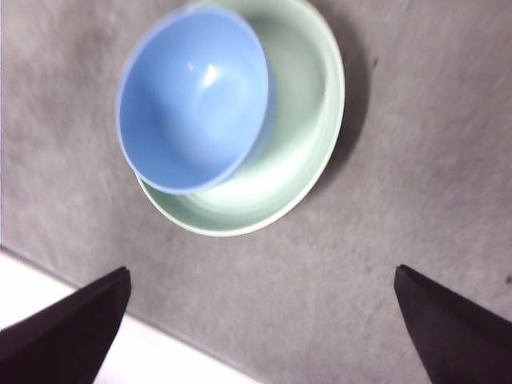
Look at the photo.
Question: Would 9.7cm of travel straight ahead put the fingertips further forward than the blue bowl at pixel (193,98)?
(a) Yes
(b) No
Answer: b

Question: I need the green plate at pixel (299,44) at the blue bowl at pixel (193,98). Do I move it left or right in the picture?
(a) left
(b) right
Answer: a

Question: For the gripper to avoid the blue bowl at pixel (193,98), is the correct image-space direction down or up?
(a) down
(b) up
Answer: a

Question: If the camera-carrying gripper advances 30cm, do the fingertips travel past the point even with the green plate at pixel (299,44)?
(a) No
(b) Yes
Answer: b

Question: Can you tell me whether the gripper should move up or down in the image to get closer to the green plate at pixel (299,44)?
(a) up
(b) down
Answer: a

